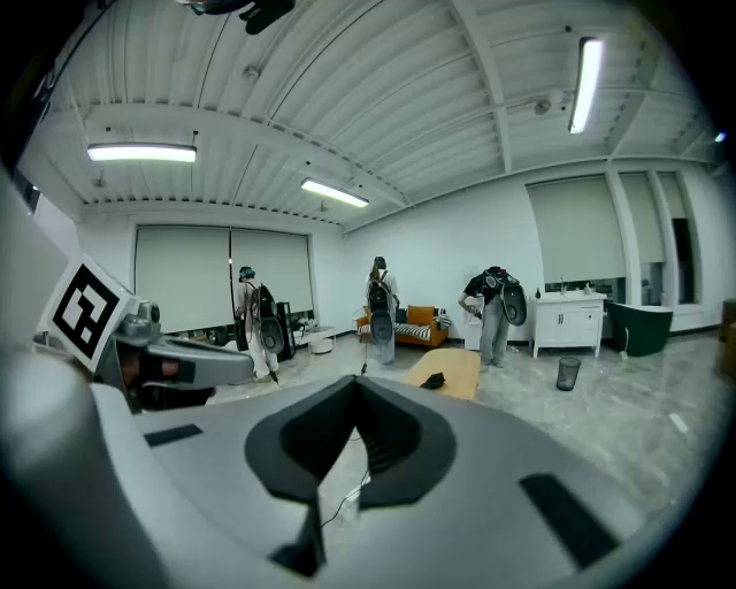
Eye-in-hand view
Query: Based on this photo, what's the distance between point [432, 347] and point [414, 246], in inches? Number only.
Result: 71.5
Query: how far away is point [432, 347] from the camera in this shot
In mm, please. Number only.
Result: 2646
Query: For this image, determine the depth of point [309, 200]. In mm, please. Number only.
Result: 2768
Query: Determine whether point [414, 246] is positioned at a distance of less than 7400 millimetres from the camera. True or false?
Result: true
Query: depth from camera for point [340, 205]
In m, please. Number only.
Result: 3.085
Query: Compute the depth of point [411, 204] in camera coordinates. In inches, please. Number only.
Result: 112.4
